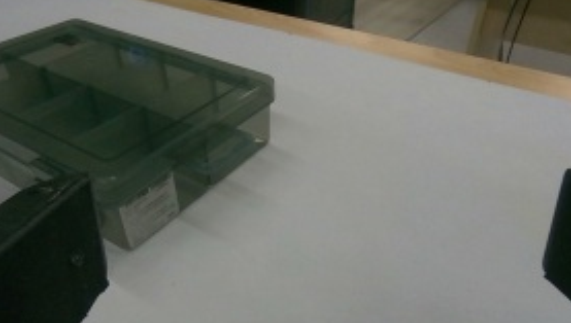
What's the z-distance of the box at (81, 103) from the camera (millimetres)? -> 281
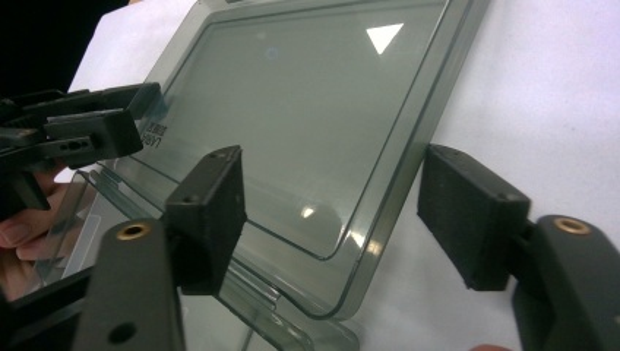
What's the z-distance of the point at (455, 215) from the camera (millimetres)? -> 79
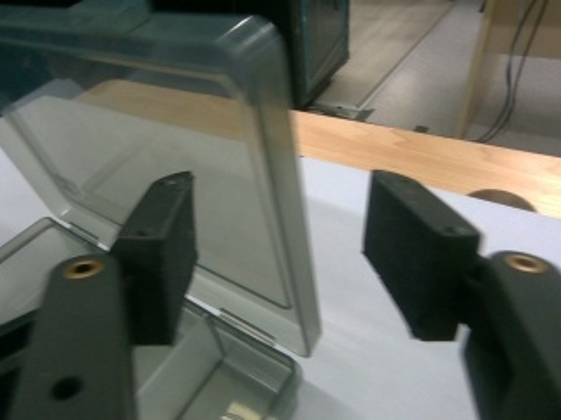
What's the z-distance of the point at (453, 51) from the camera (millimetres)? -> 2091
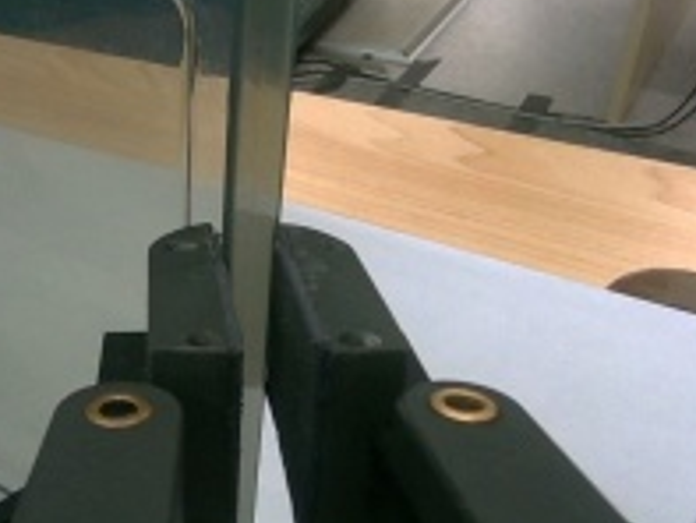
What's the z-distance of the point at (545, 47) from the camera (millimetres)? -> 1758
